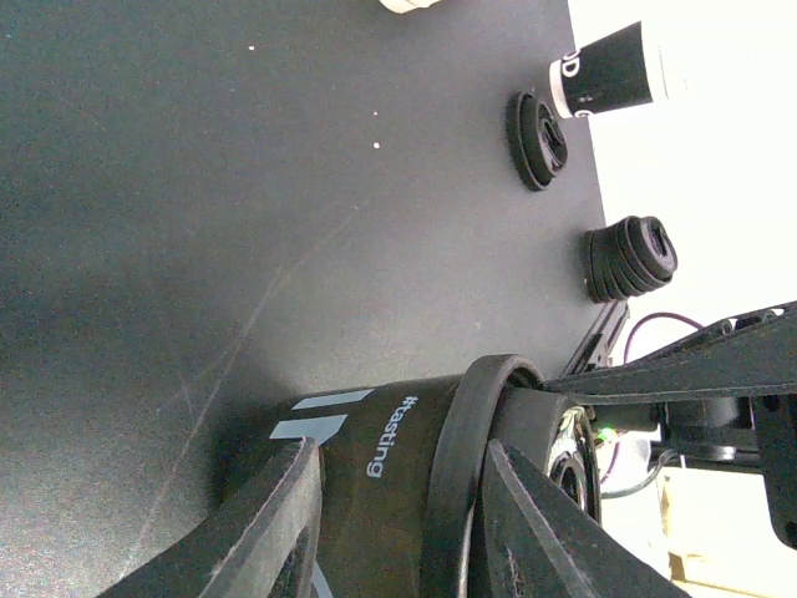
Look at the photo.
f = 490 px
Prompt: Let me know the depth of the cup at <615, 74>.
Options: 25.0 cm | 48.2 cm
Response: 48.2 cm

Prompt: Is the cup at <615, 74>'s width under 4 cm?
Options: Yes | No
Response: No

